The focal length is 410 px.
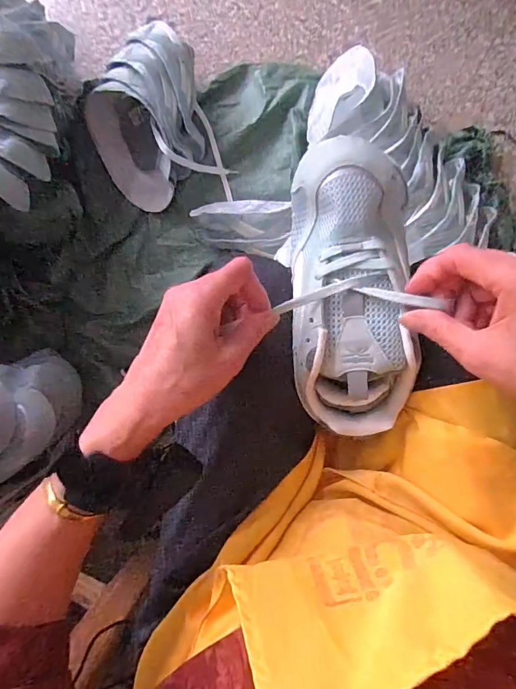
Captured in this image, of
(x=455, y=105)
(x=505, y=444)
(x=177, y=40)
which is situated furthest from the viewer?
(x=455, y=105)

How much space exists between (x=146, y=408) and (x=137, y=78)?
2.199 ft

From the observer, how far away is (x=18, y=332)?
0.72m

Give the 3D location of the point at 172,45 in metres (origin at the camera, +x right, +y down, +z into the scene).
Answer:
(-0.146, -0.510, 0.702)

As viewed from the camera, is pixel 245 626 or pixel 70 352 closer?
pixel 245 626

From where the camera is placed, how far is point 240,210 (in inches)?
30.66

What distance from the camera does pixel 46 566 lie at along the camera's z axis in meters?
0.25

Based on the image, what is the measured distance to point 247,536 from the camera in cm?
33.0

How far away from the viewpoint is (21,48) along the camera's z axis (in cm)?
52.9

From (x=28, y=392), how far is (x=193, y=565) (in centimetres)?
39.4

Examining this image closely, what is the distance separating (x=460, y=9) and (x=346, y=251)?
823 mm

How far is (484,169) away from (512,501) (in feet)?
2.10

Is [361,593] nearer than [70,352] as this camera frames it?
Yes

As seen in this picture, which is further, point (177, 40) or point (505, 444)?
point (177, 40)

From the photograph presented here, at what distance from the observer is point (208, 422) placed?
367 millimetres

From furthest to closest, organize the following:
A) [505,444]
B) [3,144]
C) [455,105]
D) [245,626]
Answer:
1. [455,105]
2. [3,144]
3. [505,444]
4. [245,626]

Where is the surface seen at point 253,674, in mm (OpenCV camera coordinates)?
(-2, 163, 203)

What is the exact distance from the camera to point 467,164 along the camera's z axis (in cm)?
73.7

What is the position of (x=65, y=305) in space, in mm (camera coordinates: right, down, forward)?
(-357, -72, 762)

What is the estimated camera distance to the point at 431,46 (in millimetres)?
815

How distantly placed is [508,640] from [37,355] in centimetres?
75.0

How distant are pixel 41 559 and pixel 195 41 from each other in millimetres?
950

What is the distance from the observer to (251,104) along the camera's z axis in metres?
0.81
